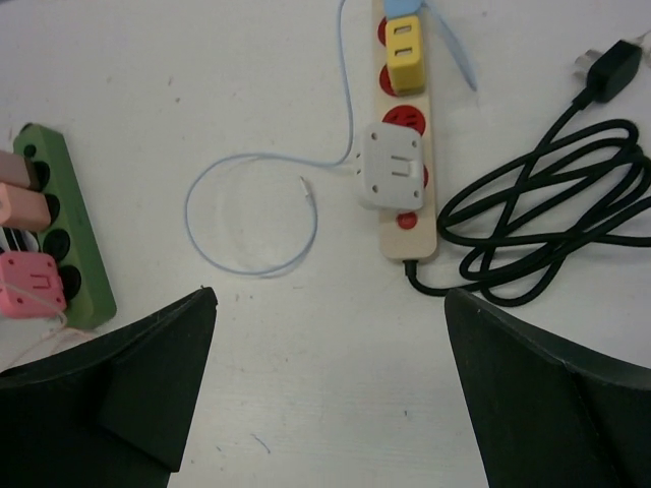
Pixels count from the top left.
Q: If this photo were flipped left-to-right, would the plug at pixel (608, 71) appear to the right or left of the pink cube charger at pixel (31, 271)?
A: left
Q: In the camera view, is neither 'the gripper is left of the pink cube charger' nor 'the pink cube charger is right of the gripper' false?
A: no
Q: Adding atmospheric haze in post, where far objects fade toward gray, which of the plug or the green power strip would fade more toward gray?
A: the green power strip
Q: Pulled directly away from the camera, would the green power strip lead the way ahead of the plug?
A: yes
Q: If the green power strip were pushed sideways until it fit snugly against the plug, which way would it travel in the photo, left or right?
A: right
Q: Which side of the image centre is crowded by the green power strip, right or left?
A: left
